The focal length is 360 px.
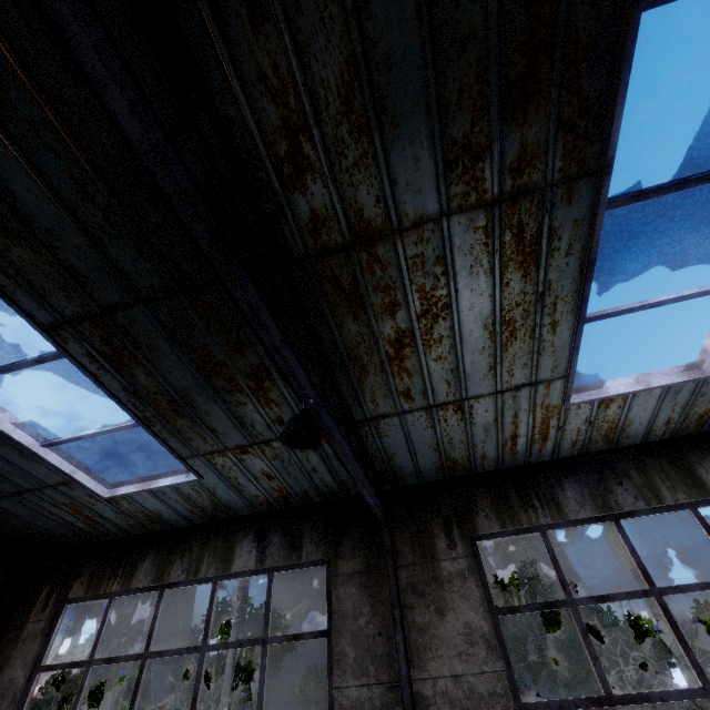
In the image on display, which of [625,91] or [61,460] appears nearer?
[625,91]

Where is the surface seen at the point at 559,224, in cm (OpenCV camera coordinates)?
(203, -130, 353)

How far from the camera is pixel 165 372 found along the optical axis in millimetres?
4570

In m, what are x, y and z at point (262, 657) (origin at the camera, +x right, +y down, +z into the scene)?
(-1.46, 4.76, 5.59)

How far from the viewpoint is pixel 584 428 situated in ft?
18.9

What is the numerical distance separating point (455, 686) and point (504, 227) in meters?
5.84

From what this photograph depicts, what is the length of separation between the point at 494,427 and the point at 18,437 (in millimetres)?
7232

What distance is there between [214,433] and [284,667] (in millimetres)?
98269

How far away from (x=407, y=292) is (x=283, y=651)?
2910 centimetres

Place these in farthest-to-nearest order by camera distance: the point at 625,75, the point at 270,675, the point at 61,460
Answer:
1. the point at 270,675
2. the point at 61,460
3. the point at 625,75

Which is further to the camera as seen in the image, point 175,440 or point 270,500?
point 270,500

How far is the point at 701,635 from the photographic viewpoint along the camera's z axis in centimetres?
1828

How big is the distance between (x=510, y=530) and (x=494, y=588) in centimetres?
1789

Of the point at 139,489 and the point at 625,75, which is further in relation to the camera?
the point at 139,489

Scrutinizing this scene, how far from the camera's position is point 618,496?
5.69 meters

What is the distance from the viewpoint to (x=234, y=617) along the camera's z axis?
20.0m

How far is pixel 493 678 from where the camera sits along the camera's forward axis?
186 inches

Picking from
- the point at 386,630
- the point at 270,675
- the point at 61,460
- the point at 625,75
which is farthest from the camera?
the point at 270,675

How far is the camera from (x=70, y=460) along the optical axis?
19.5 ft

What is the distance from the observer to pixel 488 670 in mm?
4773

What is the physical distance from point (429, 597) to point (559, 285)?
16.0 feet

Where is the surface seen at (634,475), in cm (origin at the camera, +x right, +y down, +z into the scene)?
(458, 197, 582)

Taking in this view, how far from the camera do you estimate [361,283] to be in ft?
12.7
